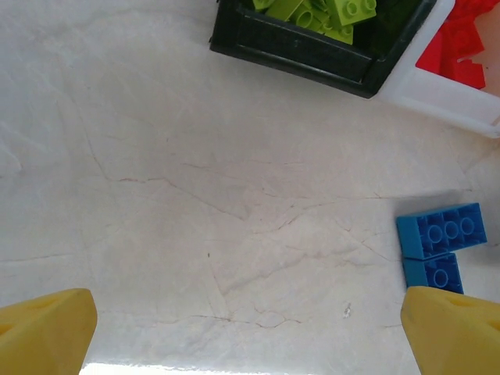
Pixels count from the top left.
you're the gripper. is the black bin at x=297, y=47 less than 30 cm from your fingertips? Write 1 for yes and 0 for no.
1
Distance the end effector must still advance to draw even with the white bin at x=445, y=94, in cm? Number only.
15.8
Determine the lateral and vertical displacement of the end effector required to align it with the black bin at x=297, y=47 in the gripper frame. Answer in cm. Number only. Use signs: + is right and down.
(3.2, -6.8)
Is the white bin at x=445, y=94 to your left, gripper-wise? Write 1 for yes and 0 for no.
0
